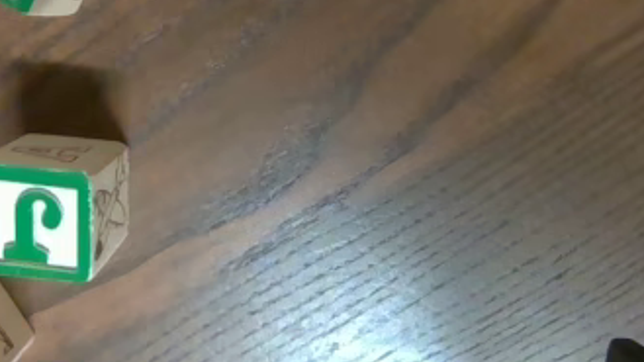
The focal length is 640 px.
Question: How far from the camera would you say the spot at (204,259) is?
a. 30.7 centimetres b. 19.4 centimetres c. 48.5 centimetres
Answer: b.

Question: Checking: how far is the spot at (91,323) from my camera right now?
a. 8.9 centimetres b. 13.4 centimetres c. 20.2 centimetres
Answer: c.

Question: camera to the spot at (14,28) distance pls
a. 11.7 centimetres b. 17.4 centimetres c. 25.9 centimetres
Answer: b.

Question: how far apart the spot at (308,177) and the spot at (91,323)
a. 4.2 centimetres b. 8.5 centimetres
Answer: b.

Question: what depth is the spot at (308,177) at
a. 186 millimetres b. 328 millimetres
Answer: a.

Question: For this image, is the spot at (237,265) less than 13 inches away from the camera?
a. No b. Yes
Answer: b.

